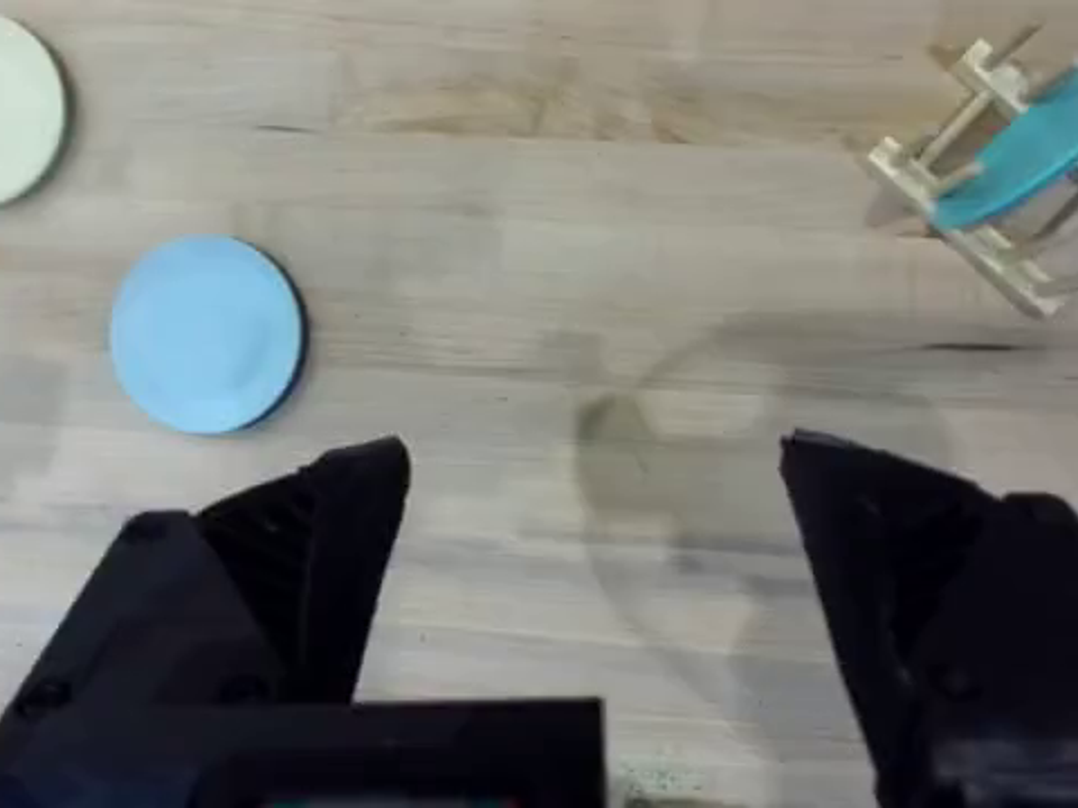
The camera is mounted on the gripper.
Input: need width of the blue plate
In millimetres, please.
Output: 119 mm
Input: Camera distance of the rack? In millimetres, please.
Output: 433 mm
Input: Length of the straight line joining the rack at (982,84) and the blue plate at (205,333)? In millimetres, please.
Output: 450 mm
